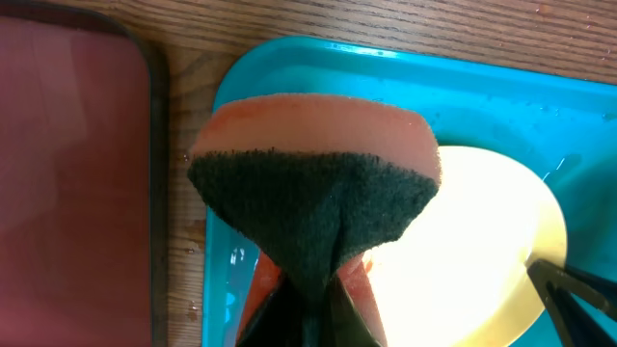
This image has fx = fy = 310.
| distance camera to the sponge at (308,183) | 7 centimeters. |
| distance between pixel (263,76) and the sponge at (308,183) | 13 centimeters. |
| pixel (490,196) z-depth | 21 centimeters. |
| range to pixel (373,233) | 8 centimeters. |
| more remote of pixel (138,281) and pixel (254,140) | Pixel (138,281). |
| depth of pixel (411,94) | 19 centimeters. |
